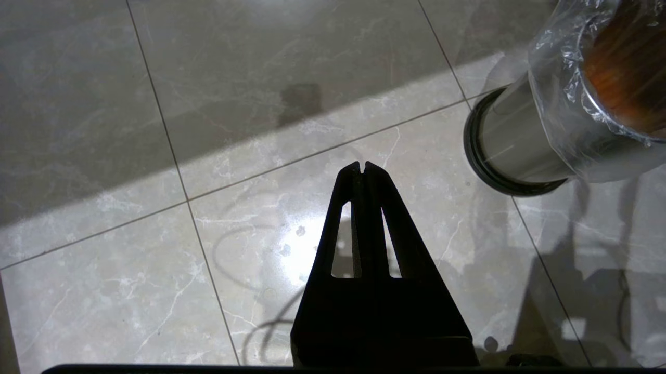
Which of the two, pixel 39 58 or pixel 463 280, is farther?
pixel 39 58

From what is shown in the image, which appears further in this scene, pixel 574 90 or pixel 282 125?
pixel 282 125

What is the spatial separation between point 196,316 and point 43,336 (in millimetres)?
285

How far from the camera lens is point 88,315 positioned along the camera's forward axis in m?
0.638

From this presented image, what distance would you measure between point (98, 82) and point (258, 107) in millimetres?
345

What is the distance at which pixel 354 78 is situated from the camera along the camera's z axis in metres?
0.726

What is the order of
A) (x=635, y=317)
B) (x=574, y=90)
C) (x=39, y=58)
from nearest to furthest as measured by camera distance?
(x=574, y=90) < (x=635, y=317) < (x=39, y=58)

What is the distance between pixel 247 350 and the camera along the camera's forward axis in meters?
0.624

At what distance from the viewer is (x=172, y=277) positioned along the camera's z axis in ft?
2.125

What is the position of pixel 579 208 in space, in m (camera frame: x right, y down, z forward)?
(0.493, 0.033, 0.675)

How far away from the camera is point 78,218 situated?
669 mm

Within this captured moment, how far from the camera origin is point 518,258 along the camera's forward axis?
2.158 ft

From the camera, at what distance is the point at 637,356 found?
24.66 inches

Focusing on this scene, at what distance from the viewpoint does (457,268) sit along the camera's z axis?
655 mm

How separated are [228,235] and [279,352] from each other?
0.239m

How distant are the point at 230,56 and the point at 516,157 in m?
0.605

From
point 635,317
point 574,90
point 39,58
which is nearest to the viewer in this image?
point 574,90

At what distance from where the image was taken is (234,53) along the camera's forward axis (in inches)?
28.90

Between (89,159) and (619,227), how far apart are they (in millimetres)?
1072

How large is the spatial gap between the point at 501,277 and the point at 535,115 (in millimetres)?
318

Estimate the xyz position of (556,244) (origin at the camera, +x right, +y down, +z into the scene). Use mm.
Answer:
(439, 103, 663)

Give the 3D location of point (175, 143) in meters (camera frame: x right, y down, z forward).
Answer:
(-0.320, -0.099, 0.694)
